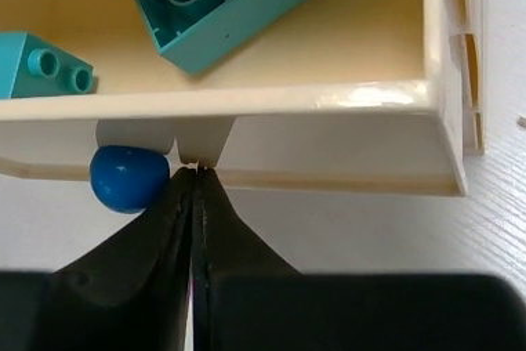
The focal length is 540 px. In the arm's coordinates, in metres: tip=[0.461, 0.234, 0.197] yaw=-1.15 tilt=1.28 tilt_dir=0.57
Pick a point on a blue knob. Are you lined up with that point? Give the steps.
Blue knob: at (127, 176)
Spot straight below the gripper: (195, 181)
Error right in the image ≈ -0.010 m
Error up in the image ≈ -0.001 m
Image right, in the arm's axes = (cos(yaw), sin(yaw)) = (cos(-1.15), sin(-1.15)) = (0.408, -0.913)
Image up, in the arm's axes = (-sin(yaw), cos(yaw)) = (0.913, 0.408)
Move = error right * image right + error up * image up = -0.010 * (0.408, -0.913) + (-0.001) * (0.913, 0.408) = (-0.005, 0.009) m
Target = tip + move = (0.461, 0.234) + (-0.005, 0.009) = (0.456, 0.243) m
Distance to move = sqrt((-0.005)^2 + 0.009^2) = 0.010 m
Lined up (within 0.02 m)? 0.010 < 0.02, so yes
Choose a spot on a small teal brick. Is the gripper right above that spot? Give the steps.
Small teal brick: at (20, 65)
Spot straight below the gripper: (195, 181)
Error right in the image ≈ -0.058 m
Error up in the image ≈ 0.041 m
Image right, in the arm's axes = (cos(yaw), sin(yaw)) = (cos(-1.15), sin(-1.15)) = (0.408, -0.913)
Image up, in the arm's axes = (-sin(yaw), cos(yaw)) = (0.913, 0.408)
Move = error right * image right + error up * image up = -0.058 * (0.408, -0.913) + 0.041 * (0.913, 0.408) = (0.014, 0.070) m
Target = tip + move = (0.461, 0.234) + (0.014, 0.070) = (0.475, 0.304) m
Distance to move = sqrt(0.014^2 + 0.070^2) = 0.071 m
Lined up (within 0.02 m)? 0.071 >= 0.02, so no
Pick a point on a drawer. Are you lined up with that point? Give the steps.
Drawer: at (345, 65)
Spot straight below the gripper: (195, 181)
Error right in the image ≈ 0.039 m
Error up in the image ≈ 0.038 m
Image right, in the arm's axes = (cos(yaw), sin(yaw)) = (cos(-1.15), sin(-1.15)) = (0.408, -0.913)
Image up, in the arm's axes = (-sin(yaw), cos(yaw)) = (0.913, 0.408)
Move = error right * image right + error up * image up = 0.039 * (0.408, -0.913) + 0.038 * (0.913, 0.408) = (0.051, -0.020) m
Target = tip + move = (0.461, 0.234) + (0.051, -0.020) = (0.512, 0.214) m
Distance to move = sqrt(0.051^2 + (-0.020)^2) = 0.055 m
Lined up (within 0.02 m)? 0.055 >= 0.02, so no
